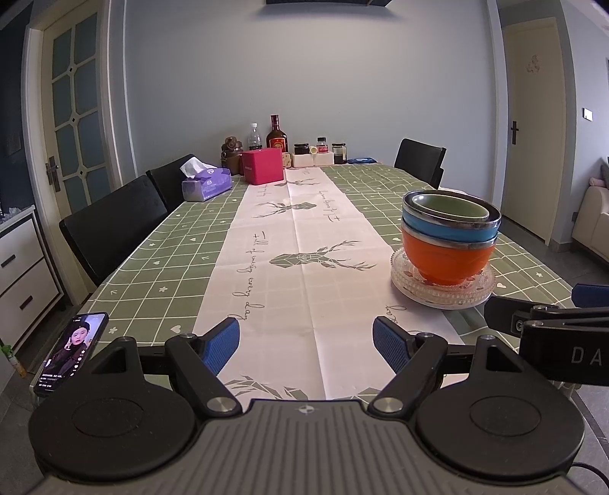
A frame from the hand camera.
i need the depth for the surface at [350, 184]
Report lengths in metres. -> 0.921 metres
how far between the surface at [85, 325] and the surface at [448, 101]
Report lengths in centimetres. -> 174.2 centimetres
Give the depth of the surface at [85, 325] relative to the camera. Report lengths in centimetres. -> 30.6 centimetres
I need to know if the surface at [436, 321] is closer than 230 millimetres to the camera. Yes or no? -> No
